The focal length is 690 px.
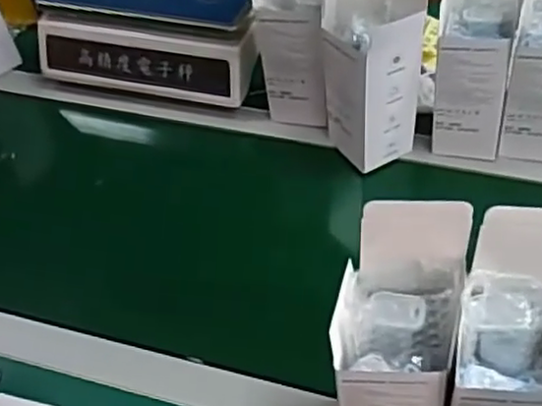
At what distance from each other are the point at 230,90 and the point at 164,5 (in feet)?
0.48

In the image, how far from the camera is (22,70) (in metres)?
0.96

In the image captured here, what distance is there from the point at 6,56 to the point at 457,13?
61.1 cm

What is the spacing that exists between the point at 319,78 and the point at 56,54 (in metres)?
0.35

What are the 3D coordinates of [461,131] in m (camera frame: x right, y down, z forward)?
(0.211, -0.079, 0.748)

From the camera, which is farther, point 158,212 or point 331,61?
point 158,212

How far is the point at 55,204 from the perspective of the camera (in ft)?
3.76

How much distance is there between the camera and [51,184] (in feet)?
3.71

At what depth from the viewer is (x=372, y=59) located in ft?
2.24

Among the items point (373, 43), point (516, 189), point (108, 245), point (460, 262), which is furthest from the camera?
point (108, 245)

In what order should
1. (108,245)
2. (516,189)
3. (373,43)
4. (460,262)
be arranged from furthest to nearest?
(108,245) → (516,189) → (373,43) → (460,262)

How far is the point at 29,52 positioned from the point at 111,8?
16.2cm

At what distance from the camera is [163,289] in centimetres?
125.6

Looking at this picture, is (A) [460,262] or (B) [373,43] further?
(B) [373,43]

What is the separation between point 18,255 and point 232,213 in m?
0.37

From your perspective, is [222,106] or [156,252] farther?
[156,252]

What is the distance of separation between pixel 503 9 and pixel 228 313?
0.80m

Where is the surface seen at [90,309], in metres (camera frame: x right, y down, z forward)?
(-0.308, 0.181, 1.200)

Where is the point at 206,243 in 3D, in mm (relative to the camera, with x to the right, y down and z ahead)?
(-119, 74, 1270)

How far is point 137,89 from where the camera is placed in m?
0.88

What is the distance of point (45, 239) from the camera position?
1.14 metres

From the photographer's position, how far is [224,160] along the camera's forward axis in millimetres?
1244

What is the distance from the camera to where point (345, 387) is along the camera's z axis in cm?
46.2
